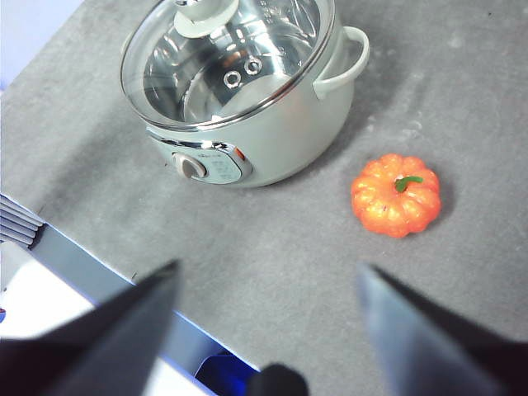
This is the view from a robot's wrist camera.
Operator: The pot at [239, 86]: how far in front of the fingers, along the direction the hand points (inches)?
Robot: 16.2 inches
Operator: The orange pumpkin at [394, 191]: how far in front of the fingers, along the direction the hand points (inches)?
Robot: 8.5 inches
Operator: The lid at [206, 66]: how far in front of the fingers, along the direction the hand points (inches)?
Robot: 16.2 inches
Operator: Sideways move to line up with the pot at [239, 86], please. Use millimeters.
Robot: Left 41 millimeters
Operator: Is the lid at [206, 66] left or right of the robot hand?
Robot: Left
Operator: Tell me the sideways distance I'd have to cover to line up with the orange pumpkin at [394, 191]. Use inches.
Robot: Right 4.7 inches
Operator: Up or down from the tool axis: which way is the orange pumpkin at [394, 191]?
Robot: Down
